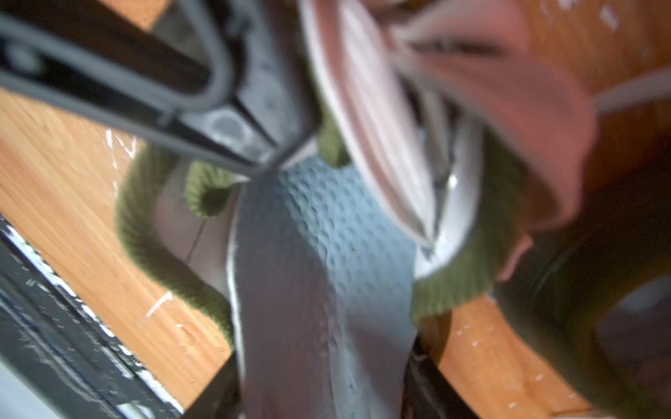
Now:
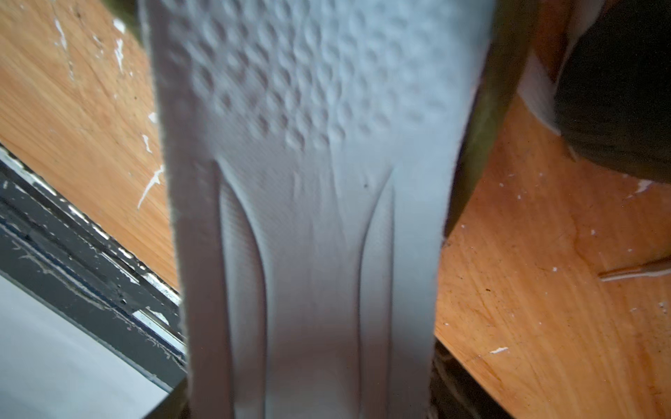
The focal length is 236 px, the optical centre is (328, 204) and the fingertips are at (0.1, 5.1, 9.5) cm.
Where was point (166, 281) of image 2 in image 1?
[158, 379]
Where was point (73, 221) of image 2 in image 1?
[83, 318]
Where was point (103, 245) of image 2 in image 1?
[105, 341]
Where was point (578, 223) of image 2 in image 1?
[527, 369]
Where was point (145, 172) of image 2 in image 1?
[159, 290]
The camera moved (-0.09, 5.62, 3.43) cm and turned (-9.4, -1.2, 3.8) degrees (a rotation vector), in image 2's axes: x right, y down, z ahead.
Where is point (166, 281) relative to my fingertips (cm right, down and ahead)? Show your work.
Same point in image 1: (158, 379)
Lens distortion: small, but non-square pixels can throw off triangulation
Estimated depth ≈ 18.8 cm
Right of the camera ≈ -12.9 cm
Down from the camera ≈ 5.7 cm
From the fingertips = (right, down, depth) - fingertips = (-12.9, 5.7, 18.8) - (0.1, 5.1, 9.5) = (-13.0, 0.6, 9.3) cm
Is that point where the fingertips would close? no
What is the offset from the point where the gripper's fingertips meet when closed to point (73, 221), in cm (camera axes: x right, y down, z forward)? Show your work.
Same point in image 1: (83, 318)
Lens distortion: small, but non-square pixels can throw off triangulation
Estimated depth ≈ 17.7 cm
Right of the camera = (x - centre x) × depth / focal length = (73 - 328) × 17.7 / 236 = -19.1 cm
Down from the camera = (y - centre y) × depth / focal length = (221 - 204) × 17.7 / 236 = 1.3 cm
From the fingertips = (right, down, depth) - fingertips = (-19.1, 1.3, 17.7) - (0.1, 5.1, 9.5) = (-19.2, -3.8, 8.2) cm
Is that point where the fingertips would close? no
